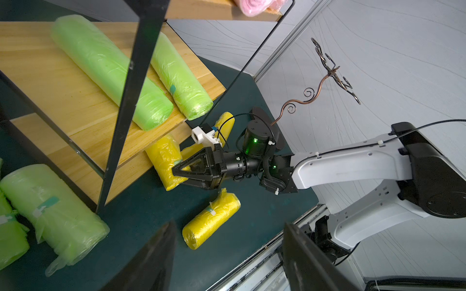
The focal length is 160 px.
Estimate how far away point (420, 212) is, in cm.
26.9
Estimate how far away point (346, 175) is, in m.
0.298
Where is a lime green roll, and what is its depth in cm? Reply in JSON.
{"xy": [195, 103], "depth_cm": 25.4}
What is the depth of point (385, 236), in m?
0.580
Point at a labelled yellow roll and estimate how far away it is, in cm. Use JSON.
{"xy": [164, 153], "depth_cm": 34.0}
